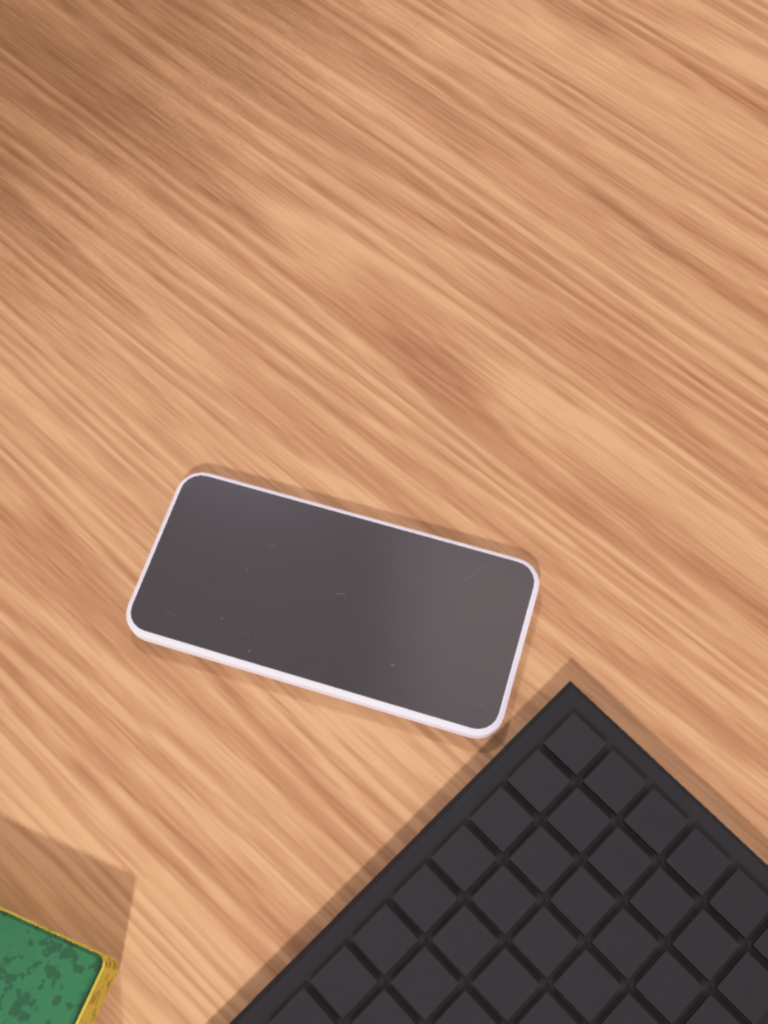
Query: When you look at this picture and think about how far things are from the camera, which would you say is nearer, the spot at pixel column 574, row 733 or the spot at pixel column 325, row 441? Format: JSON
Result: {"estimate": "spot at pixel column 574, row 733"}
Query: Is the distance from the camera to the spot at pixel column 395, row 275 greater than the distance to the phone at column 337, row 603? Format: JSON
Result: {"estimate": true}
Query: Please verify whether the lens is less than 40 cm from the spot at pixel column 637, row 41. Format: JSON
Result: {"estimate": false}
